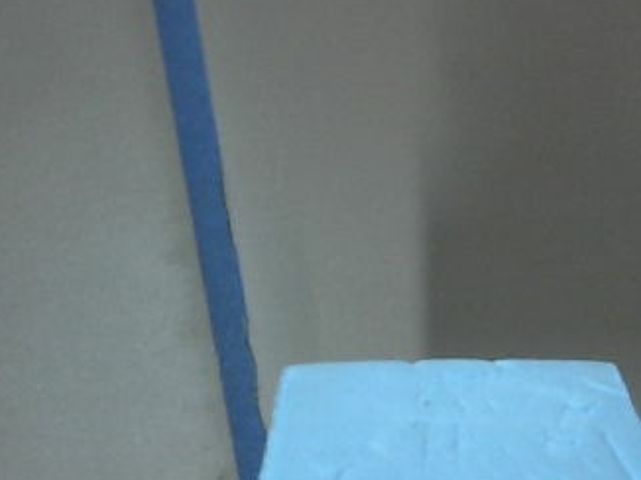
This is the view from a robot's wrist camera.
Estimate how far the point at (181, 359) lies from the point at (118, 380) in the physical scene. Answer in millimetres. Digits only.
18

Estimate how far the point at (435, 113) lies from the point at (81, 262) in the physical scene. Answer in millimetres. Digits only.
98

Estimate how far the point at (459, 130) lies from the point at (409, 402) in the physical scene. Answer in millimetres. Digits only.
87

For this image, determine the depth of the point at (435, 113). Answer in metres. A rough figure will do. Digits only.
0.22

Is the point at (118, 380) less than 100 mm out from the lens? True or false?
False

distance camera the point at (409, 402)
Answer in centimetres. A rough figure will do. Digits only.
15

